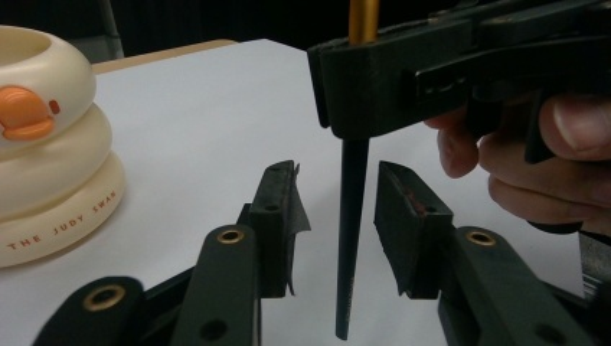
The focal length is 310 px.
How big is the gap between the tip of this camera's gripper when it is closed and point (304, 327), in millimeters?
81

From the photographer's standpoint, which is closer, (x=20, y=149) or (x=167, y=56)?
(x=20, y=149)

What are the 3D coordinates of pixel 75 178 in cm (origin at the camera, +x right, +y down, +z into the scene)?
(-11.7, 0.2, 15.8)

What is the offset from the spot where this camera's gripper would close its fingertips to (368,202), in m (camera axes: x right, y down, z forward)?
(0.038, 0.014, 0.124)

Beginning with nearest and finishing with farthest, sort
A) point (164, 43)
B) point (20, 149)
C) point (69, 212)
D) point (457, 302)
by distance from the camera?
1. point (457, 302)
2. point (20, 149)
3. point (69, 212)
4. point (164, 43)

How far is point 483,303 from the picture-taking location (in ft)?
0.18

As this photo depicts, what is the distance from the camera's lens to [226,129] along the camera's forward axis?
30.1 cm

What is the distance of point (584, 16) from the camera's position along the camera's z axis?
0.08 meters

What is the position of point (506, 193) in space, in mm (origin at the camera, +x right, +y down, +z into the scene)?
(94, 10, 146)

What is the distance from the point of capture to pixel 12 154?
0.13 meters

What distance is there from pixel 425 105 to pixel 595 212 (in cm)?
10.4

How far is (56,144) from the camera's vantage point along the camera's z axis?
14.6 centimetres

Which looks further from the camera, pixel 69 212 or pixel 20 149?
pixel 69 212

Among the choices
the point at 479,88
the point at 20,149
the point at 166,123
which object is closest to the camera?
the point at 479,88

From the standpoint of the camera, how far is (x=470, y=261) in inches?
2.44

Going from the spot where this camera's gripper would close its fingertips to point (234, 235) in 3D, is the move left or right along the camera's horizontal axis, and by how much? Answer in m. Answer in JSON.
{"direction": "left", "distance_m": 0.026}

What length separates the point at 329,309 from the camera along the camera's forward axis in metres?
0.16

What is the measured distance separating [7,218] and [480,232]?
0.19 metres

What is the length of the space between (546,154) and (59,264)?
0.23 m

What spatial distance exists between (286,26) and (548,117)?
4.124ft

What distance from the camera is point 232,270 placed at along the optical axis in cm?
6.1

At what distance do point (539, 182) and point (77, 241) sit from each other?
0.783ft

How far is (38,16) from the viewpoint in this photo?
1270 millimetres

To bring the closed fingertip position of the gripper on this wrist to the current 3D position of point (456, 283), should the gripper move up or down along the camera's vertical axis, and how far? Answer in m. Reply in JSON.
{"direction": "down", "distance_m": 0.017}

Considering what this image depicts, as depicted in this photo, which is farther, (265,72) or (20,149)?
(265,72)

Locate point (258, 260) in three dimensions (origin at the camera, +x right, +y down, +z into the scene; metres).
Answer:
(-0.010, 0.019, 0.070)
